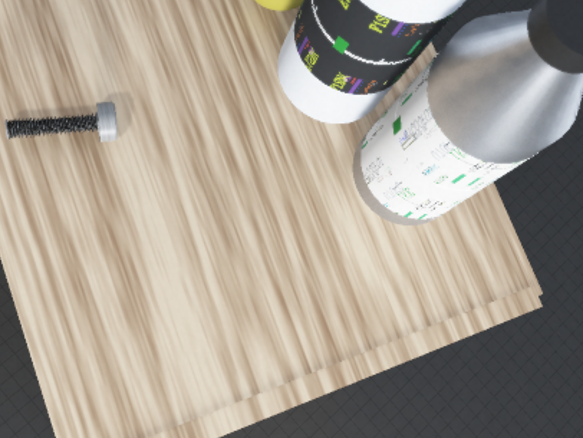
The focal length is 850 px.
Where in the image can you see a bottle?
[488,101]

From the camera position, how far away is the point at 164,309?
399 millimetres

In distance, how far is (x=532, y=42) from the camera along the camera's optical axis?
0.932 feet

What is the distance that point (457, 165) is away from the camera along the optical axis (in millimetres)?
347

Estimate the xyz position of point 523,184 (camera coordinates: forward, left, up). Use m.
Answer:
(0.897, -0.245, 0.037)

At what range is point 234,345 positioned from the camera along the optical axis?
0.402m

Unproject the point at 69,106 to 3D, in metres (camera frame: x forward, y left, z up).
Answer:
(0.413, 0.109, 0.055)

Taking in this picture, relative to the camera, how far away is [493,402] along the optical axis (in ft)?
2.728

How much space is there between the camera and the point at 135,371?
390 millimetres

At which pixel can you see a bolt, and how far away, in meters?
(69,124), 0.398 meters

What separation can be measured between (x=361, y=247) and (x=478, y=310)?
0.223ft

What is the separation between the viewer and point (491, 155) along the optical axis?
0.329 m

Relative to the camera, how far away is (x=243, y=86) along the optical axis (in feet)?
1.428
